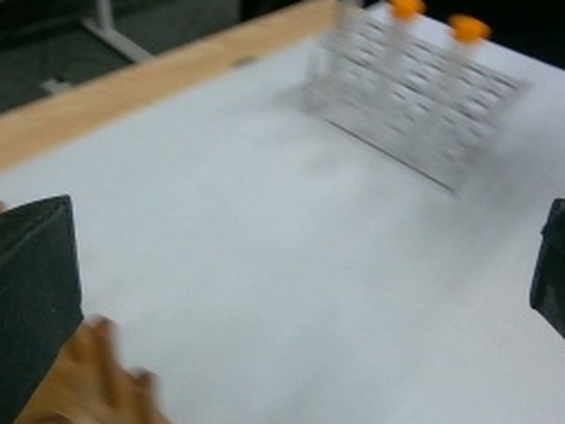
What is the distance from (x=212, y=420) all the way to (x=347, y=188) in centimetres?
20.0

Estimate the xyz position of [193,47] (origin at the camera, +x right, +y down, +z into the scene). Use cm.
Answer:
(-10.4, -19.1, 54.5)

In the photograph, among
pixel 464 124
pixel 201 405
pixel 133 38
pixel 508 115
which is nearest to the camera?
pixel 201 405

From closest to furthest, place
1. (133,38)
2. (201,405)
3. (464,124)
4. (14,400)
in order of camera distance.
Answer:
(14,400), (201,405), (464,124), (133,38)

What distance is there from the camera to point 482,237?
35.0cm

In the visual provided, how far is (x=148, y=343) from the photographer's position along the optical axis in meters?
0.257

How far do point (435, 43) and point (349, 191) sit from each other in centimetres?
30.5

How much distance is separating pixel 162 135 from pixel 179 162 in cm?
3.8

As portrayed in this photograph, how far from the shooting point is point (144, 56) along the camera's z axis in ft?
5.296

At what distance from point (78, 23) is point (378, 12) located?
1542 millimetres

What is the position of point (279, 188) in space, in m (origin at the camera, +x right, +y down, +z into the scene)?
(-0.003, -0.018, 0.360)

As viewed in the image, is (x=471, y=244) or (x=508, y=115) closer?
(x=471, y=244)

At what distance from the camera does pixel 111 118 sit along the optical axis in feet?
1.413

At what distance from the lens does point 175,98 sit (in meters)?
0.431

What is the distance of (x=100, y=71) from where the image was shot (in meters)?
1.551

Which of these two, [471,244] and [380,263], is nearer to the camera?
[380,263]

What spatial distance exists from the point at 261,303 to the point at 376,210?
121mm

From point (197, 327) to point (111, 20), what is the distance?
1.883 metres

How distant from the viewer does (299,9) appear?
0.659 meters

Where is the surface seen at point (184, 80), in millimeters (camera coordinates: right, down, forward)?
(-103, -137, 491)

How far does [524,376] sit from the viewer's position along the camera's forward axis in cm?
27.4

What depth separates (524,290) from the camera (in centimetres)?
32.0

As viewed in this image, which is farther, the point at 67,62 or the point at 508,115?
the point at 67,62
